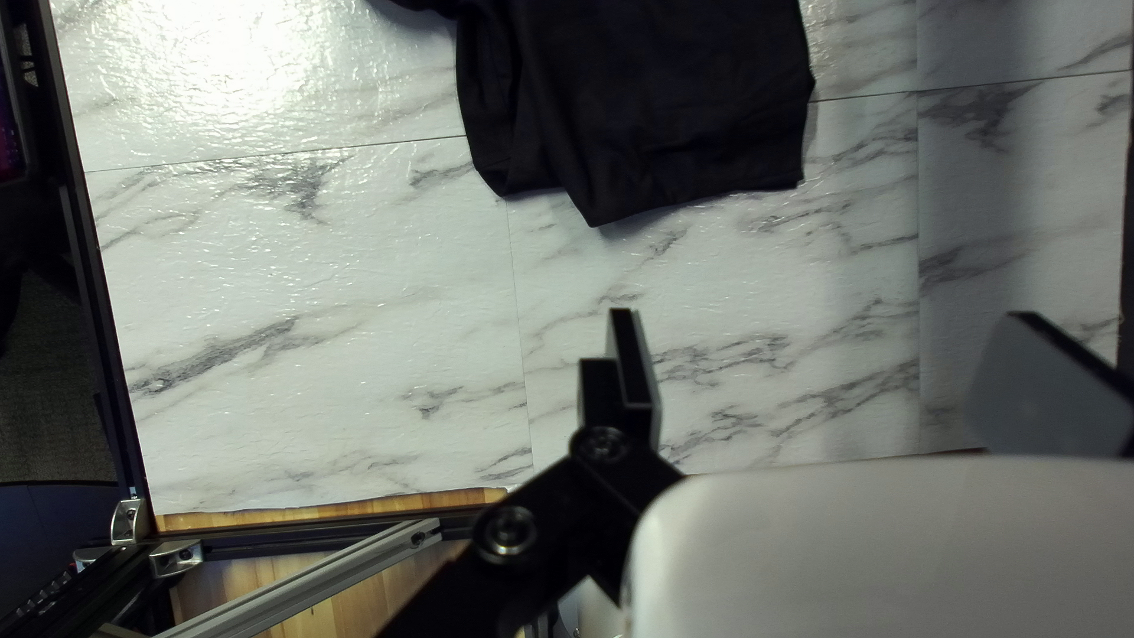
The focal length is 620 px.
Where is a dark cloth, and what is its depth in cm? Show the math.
Location: (632, 96)
Edges: (462, 113), (805, 113)
Span in pixels = 805 - 462 = 343 px
Real span: about 24.7 cm
Distance from the camera = focal length * real span / span in pixels = 620 * 24.7 / 343 = 44.6 cm
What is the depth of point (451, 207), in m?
0.463
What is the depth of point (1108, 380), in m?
0.115
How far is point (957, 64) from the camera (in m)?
0.449
